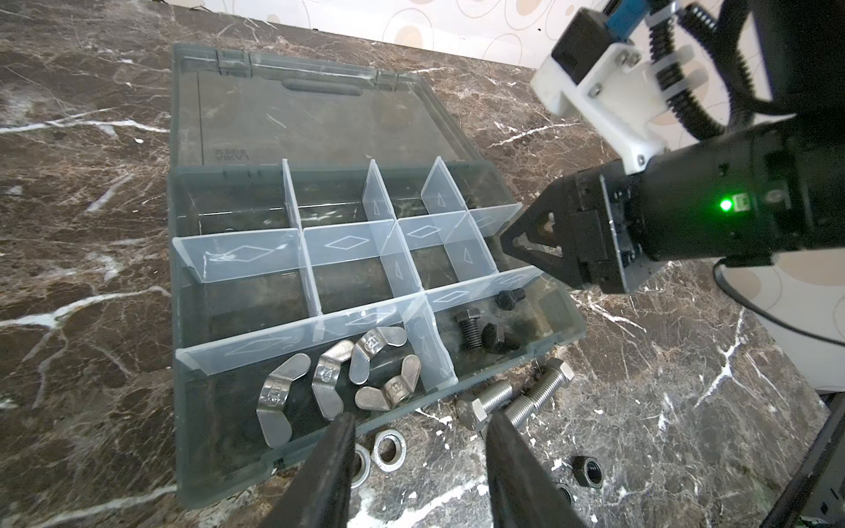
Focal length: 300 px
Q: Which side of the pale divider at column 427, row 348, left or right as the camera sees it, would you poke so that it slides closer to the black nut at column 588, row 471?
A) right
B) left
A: B
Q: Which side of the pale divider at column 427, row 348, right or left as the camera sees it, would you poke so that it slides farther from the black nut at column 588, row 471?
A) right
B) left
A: A
